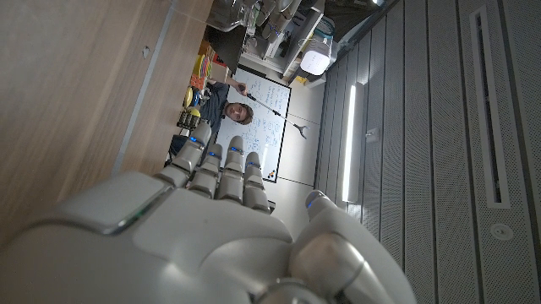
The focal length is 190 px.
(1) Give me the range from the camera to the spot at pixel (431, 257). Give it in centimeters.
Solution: About 117.0 cm
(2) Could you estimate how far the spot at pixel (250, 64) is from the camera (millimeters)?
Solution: About 2448 mm
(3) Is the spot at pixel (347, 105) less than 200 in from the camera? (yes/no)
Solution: Yes
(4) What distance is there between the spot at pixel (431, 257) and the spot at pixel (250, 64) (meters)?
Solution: About 2.461 m
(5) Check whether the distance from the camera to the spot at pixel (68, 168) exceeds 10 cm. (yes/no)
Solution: Yes
